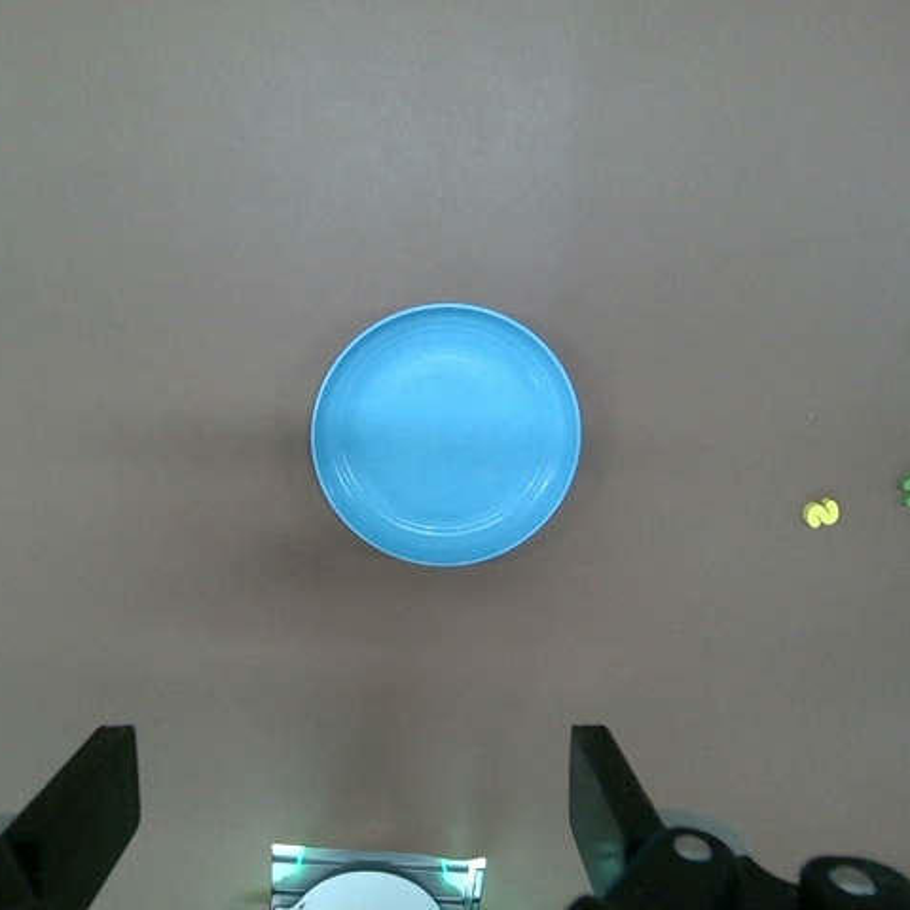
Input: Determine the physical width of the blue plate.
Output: That'd be about 0.197 meters.
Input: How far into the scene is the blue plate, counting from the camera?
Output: Roughly 0.555 meters from the viewpoint.
